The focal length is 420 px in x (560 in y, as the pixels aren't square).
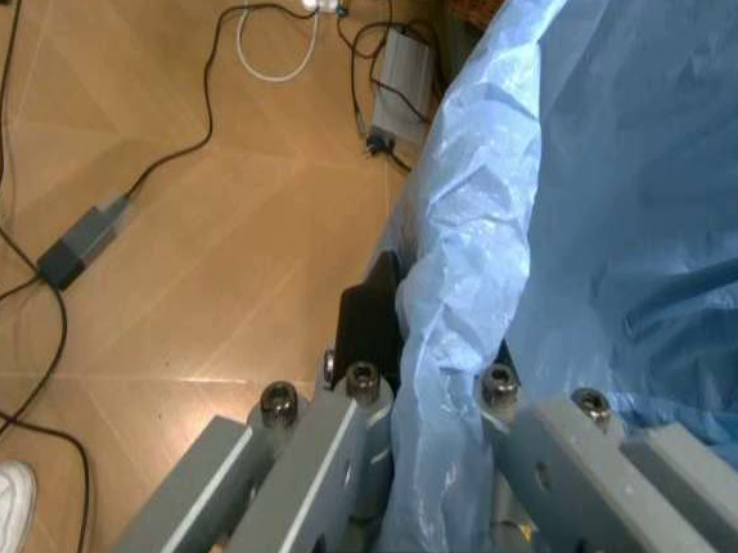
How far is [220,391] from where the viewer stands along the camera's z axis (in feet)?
2.654

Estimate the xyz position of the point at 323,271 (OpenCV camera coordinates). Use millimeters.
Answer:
(-98, -8, 929)

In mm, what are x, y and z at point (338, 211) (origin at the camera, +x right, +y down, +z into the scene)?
(-68, -114, 981)

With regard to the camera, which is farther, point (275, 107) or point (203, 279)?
point (275, 107)

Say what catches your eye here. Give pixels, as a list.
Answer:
- trash bin bag [608,161]

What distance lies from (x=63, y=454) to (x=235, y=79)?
69.3 centimetres

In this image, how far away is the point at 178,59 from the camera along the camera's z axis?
100.2 cm

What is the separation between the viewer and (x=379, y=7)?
1206 millimetres

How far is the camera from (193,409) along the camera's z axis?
787 millimetres

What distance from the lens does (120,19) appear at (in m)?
0.998

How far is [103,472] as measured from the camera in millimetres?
724

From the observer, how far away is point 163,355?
2.637 ft

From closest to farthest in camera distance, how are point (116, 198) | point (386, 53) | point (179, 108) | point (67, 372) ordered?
point (67, 372) < point (116, 198) < point (179, 108) < point (386, 53)

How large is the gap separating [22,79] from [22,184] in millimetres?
198

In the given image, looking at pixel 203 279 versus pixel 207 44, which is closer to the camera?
pixel 203 279

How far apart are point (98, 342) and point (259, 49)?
0.638m

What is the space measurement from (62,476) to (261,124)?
2.158 feet

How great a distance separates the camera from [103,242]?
2.703 feet
